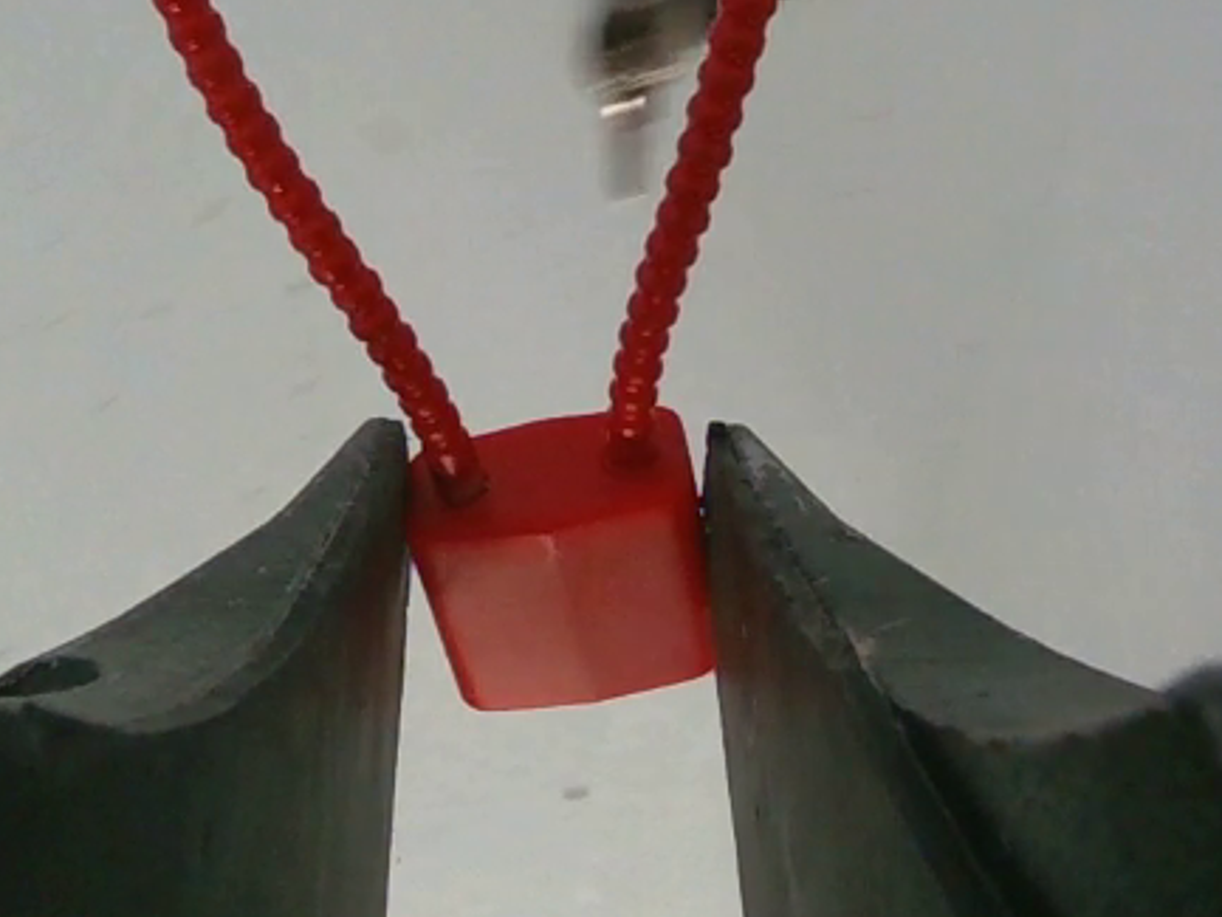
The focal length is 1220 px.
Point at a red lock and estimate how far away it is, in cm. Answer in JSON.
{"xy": [563, 560], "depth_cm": 13.3}
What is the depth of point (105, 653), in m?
0.078
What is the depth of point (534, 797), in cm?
28.3
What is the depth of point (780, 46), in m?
0.216
